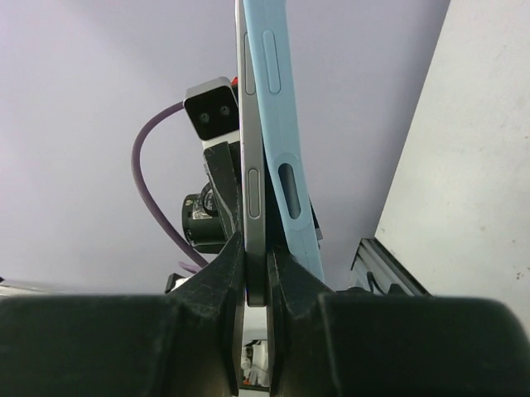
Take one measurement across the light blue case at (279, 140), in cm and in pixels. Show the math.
Real span ~ 1.1 cm
Edges: (263, 142), (298, 138)
Span in the image = sqrt((298 - 263)**2 + (142 - 138)**2) = 35 px
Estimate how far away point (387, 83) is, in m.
0.712
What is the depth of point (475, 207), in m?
0.476
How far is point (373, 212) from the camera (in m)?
0.801
